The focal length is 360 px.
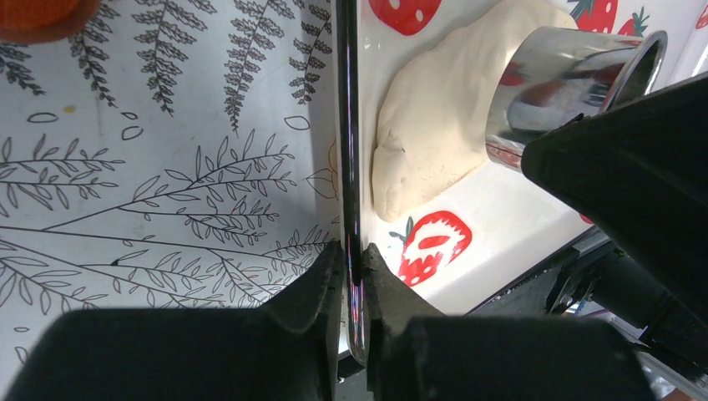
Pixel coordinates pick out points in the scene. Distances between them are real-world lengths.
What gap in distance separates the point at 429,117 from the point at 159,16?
0.09 metres

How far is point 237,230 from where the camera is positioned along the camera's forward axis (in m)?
0.12

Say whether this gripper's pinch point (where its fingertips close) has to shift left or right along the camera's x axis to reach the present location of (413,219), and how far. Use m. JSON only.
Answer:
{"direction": "right", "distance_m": 0.029}

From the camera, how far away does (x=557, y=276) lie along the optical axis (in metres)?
0.35

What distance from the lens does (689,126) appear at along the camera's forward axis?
0.08 m

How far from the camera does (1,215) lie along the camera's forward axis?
0.08 metres

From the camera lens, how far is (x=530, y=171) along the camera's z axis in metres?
0.12

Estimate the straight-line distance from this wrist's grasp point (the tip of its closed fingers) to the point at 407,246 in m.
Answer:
0.04

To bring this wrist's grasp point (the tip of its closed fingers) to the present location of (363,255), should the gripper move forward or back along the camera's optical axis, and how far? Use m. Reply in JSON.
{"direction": "back", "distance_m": 0.019}

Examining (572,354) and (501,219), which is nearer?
(572,354)

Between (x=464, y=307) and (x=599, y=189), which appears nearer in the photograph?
(x=599, y=189)

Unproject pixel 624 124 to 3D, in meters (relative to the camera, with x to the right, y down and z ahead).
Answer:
(0.069, -0.021, 0.091)

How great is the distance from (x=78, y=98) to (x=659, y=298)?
468mm

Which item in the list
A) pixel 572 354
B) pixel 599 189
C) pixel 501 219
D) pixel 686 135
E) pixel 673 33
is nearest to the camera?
pixel 572 354

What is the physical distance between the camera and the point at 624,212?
0.10m

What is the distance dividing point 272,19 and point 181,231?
0.07 metres

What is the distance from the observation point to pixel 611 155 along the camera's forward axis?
0.320 ft

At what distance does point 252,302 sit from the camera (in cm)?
13.9

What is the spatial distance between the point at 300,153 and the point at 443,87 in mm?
59

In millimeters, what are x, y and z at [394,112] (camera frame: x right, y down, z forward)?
(14, -32, 125)

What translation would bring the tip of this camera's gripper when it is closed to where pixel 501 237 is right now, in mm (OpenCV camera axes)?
(97, 3, 84)

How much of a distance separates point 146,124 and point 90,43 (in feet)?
0.07

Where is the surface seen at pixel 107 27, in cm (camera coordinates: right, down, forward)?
(-5.4, -3.9, 7.8)

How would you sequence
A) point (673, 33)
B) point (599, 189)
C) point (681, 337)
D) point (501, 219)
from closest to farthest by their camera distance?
point (599, 189), point (501, 219), point (673, 33), point (681, 337)

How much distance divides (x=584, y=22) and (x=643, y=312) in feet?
1.06

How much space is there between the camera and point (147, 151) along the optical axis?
0.307 feet

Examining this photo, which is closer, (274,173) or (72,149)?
(72,149)
